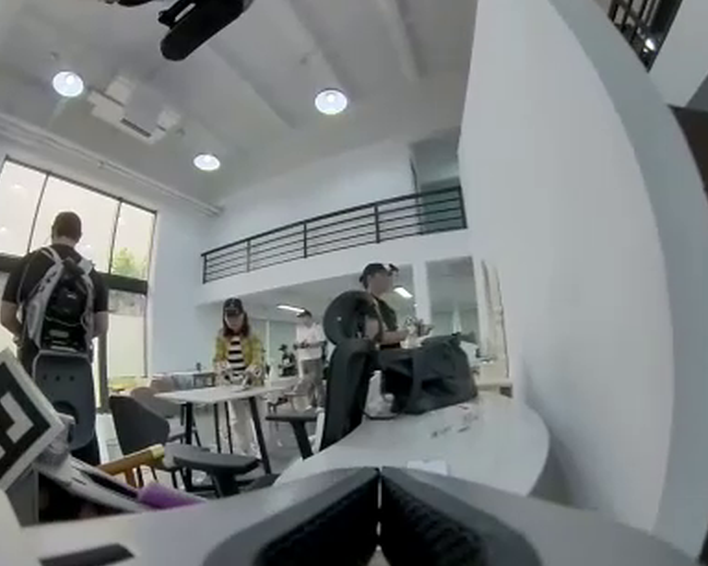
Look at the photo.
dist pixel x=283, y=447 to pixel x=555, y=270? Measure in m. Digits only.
2.93
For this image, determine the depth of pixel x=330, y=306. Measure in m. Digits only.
0.73
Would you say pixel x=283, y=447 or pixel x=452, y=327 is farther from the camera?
pixel x=452, y=327
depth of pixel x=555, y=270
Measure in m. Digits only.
0.58
